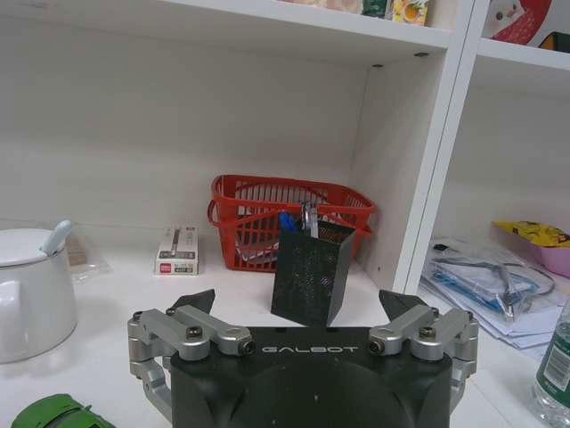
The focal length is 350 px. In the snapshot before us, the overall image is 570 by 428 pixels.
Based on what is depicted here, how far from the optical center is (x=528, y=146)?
0.708m

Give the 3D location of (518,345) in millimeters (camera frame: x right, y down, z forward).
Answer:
(282, 151, 410)

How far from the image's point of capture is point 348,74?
0.612 metres

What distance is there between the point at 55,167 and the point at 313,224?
460 mm

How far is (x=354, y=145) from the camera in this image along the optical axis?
2.152 ft

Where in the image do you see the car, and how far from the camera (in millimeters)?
(49, 415), 238 millimeters

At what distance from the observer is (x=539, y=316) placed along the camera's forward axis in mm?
469

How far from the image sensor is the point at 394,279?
48.0cm

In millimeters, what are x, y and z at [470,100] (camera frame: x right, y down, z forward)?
(362, -224, 658)

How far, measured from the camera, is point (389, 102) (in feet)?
1.739

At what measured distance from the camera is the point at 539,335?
0.432 meters

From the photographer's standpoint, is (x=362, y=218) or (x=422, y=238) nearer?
(x=422, y=238)

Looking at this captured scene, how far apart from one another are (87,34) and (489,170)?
0.775 metres

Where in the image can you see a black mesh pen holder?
(312, 272)

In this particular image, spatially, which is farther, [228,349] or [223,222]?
[223,222]

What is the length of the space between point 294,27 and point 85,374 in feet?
1.312

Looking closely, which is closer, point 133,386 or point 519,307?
point 133,386

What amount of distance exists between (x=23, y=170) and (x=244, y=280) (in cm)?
42.8

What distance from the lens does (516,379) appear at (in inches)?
14.11
